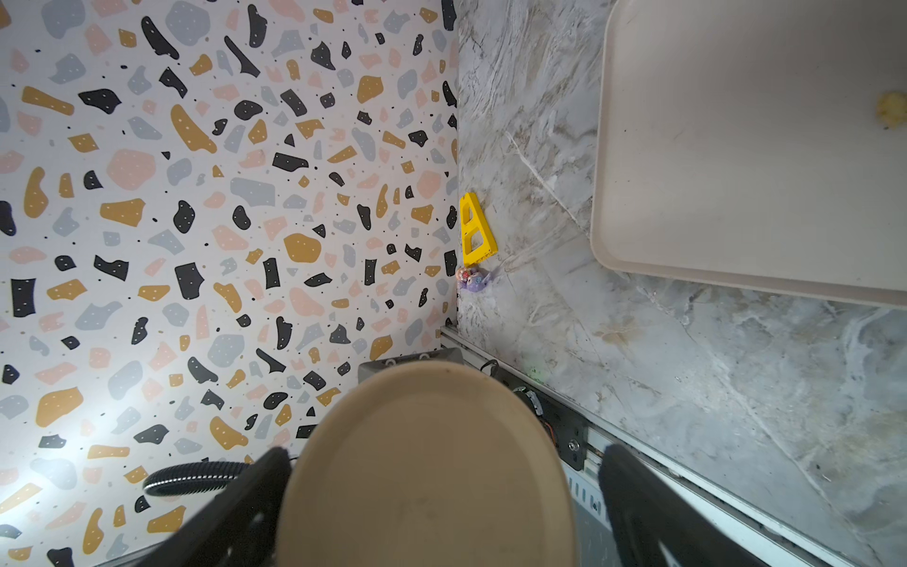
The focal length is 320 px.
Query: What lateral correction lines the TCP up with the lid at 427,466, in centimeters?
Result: left by 0.6 cm
